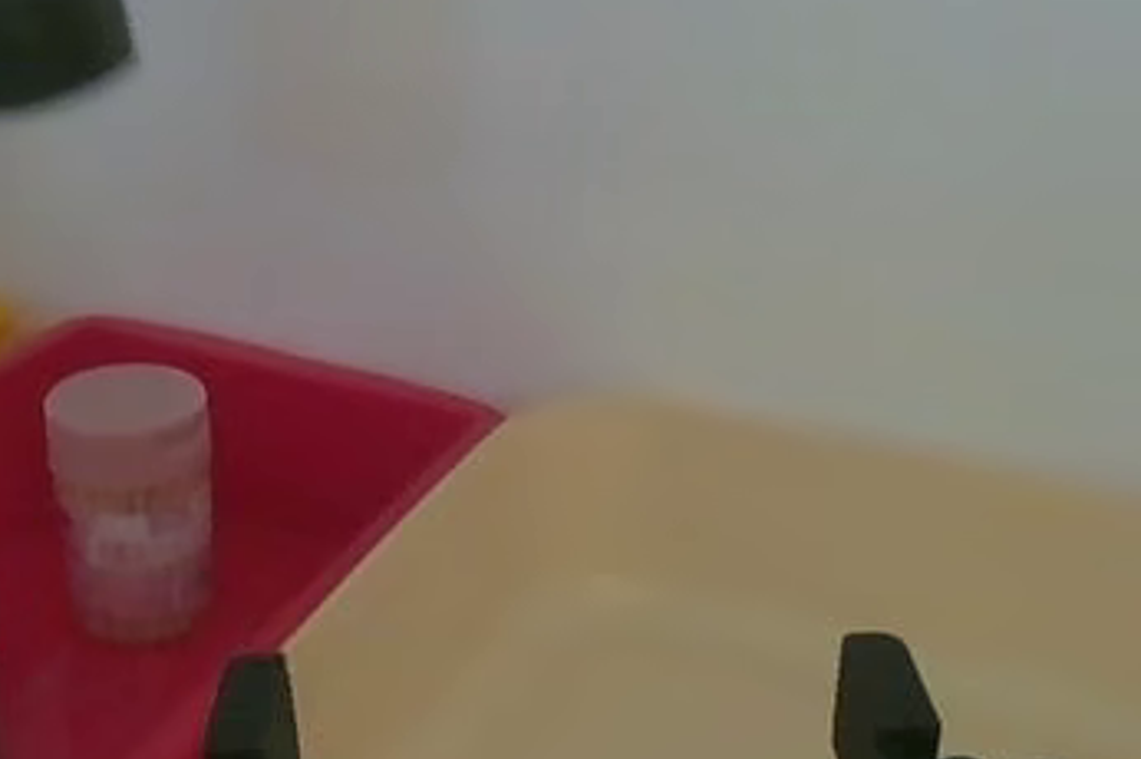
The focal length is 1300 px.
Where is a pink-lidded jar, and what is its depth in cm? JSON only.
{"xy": [130, 447], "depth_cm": 38.9}
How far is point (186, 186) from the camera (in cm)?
47.4
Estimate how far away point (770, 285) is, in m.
0.417
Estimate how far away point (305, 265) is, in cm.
47.1
